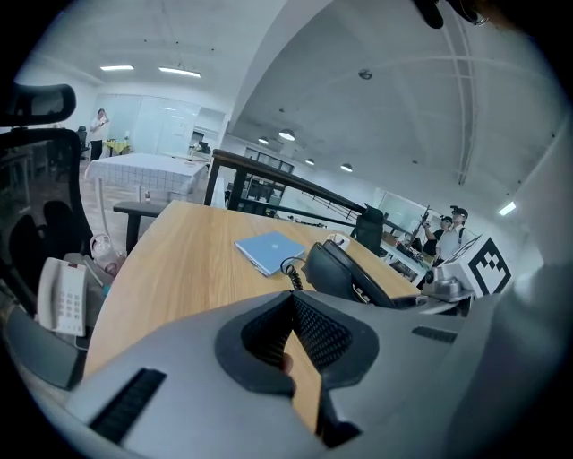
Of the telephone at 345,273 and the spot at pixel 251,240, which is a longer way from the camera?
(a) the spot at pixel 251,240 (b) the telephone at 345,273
a
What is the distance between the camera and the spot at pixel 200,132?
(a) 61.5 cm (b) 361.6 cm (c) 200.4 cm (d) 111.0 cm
b
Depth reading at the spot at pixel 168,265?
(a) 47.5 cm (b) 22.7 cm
b
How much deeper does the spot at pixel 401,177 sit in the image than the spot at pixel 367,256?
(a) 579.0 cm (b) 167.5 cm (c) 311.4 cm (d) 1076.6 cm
c
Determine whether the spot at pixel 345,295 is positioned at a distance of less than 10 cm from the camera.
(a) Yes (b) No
b
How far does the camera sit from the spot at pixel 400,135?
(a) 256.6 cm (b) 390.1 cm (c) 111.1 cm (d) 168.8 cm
a
